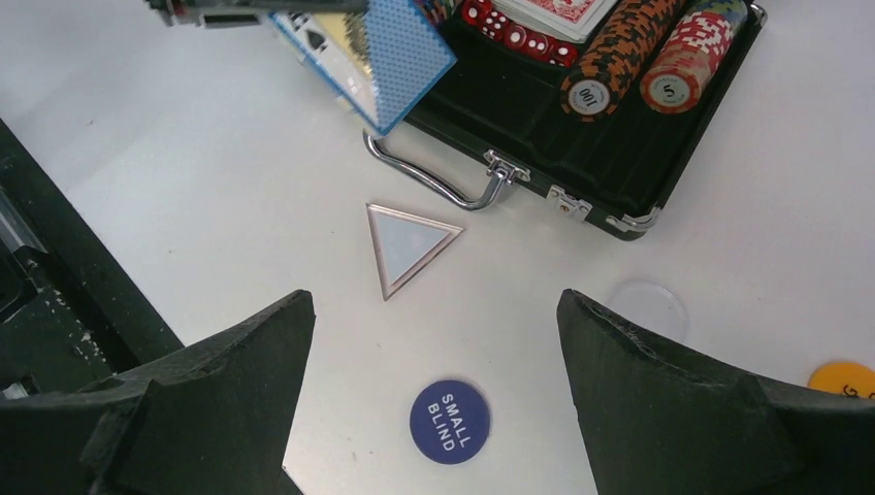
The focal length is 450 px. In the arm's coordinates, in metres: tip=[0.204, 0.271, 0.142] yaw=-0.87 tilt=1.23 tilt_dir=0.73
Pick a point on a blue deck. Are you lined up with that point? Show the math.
Blue deck: at (397, 52)
Spot straight below the gripper: (453, 346)
Error right in the image: about -0.026 m
Error up in the image: about 0.152 m
Image right, in the arm's axes = (cos(yaw), sin(yaw)) = (cos(-0.87), sin(-0.87)) = (0.645, -0.764)
Image up, in the arm's axes = (-sin(yaw), cos(yaw)) = (0.764, 0.645)
Move = error right * image right + error up * image up = -0.026 * (0.645, -0.764) + 0.152 * (0.764, 0.645) = (0.099, 0.118) m
New position = tip + move = (0.204, 0.271) + (0.099, 0.118) = (0.303, 0.389) m
Length of the move = sqrt(0.099^2 + 0.118^2) = 0.154 m
Lined up (within 0.02 m)? 0.154 >= 0.02, so no
